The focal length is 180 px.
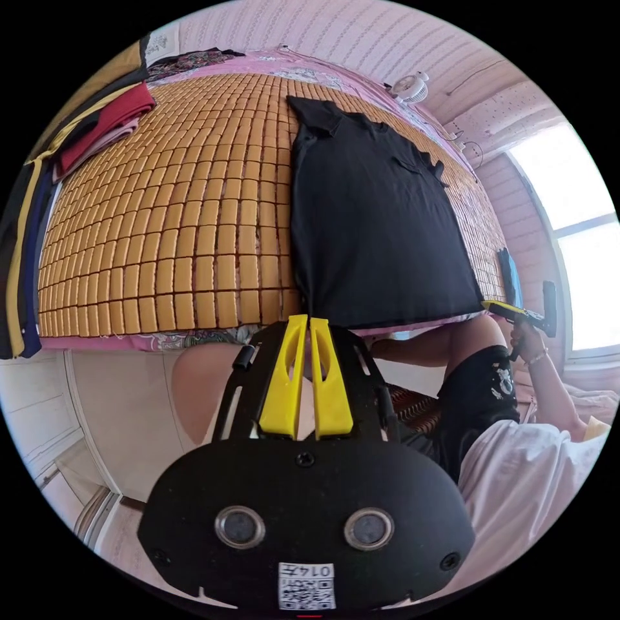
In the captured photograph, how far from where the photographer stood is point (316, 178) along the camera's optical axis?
28.0cm

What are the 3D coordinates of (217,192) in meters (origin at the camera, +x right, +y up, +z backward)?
(-0.147, 0.195, -0.223)

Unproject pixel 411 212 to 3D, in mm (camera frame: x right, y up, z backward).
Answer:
(246, 255, -363)

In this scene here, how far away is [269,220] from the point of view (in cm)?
25.1

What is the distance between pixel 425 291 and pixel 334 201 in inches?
10.26

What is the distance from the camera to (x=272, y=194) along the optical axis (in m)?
0.257

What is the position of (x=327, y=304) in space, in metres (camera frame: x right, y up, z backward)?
(0.024, 0.018, -0.270)

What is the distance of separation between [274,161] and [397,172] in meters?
0.350

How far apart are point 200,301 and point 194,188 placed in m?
0.188

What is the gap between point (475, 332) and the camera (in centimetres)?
46.8

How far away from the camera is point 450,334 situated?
568mm

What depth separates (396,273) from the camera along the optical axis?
0.317 metres

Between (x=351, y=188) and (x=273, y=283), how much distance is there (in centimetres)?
25.3

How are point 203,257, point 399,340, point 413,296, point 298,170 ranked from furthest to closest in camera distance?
1. point 399,340
2. point 413,296
3. point 298,170
4. point 203,257

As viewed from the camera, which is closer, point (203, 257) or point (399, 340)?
point (203, 257)

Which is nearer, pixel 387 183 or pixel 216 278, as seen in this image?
pixel 216 278

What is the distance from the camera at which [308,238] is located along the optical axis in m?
0.264

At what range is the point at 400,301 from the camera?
1.042 ft

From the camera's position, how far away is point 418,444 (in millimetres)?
296

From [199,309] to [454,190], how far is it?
3.293ft

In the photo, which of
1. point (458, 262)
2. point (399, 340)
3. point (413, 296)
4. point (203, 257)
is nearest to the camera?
point (203, 257)

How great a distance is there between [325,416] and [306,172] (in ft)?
1.221

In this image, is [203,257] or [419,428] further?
[419,428]
